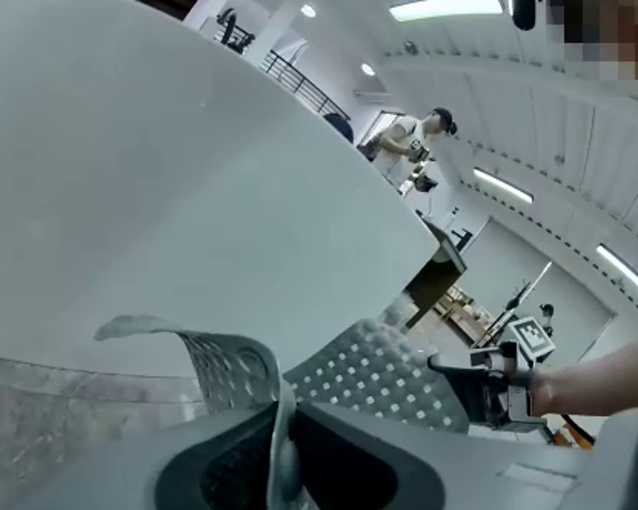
Prompt: Work out how far point <251, 218> is from the camera's viewpoint.
Response: Roughly 12.8 inches

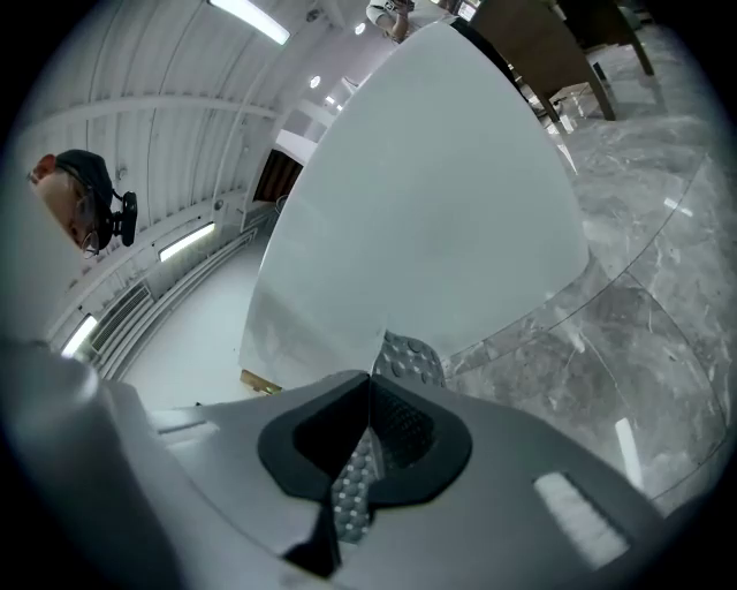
Prompt: Work out how far point <403, 255> is from the camera's viewpoint.
Response: Roughly 12.4 inches

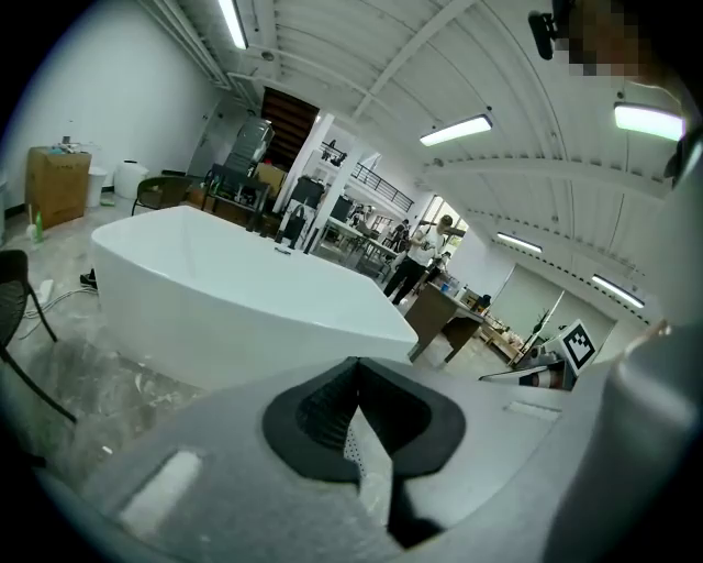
Prompt: Work out how far the bathtub located at <219, 296> is from the camera's viewpoint.
Response: Roughly 15.4 inches

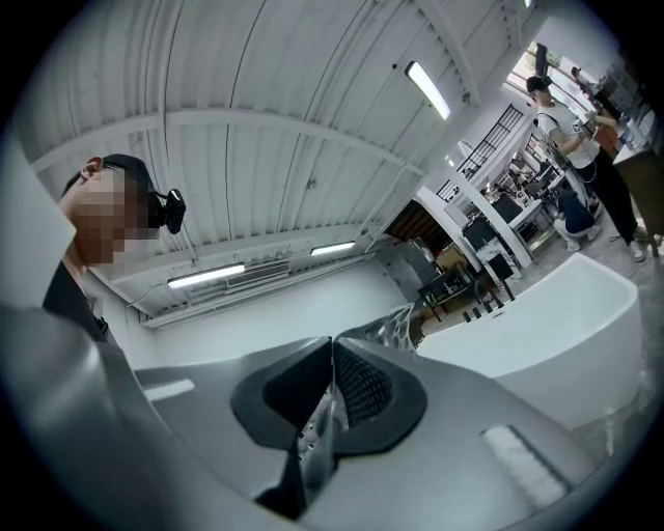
Prompt: Work out how far point <414, 278> is from the camera's viewpoint.
Response: Roughly 197.2 inches

